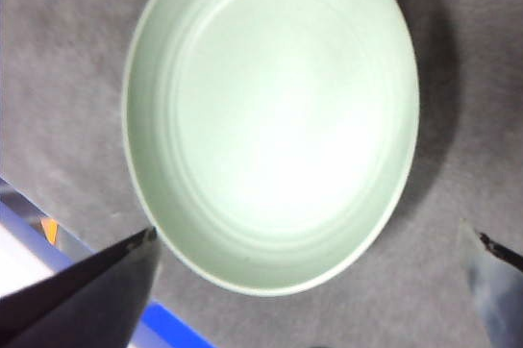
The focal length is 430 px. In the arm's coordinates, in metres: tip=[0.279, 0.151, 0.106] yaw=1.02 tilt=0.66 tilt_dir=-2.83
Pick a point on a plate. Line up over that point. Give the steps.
Plate: at (272, 103)
Where the gripper would land: (389, 219)
Gap right in the picture ≈ -0.077 m
Gap up in the picture ≈ 0.060 m
Picture right, in the arm's axes = (cos(yaw), sin(yaw)) = (cos(1.02), sin(1.02)) = (0.523, 0.852)
Picture up, in the arm's axes = (-sin(yaw), cos(yaw)) = (-0.852, 0.523)
Move = gap right × picture right + gap up × picture up = -0.077 × (0.523, 0.852) + 0.060 × (-0.852, 0.523) = (-0.091, -0.034) m
Goal = tip + move = (0.279, 0.151) + (-0.091, -0.034) = (0.188, 0.117) m
Length of the move = √((-0.091)² + (-0.034)²) = 0.097 m
Lined up before the move (within 0.02 m)? 0.097 ≥ 0.02, so no
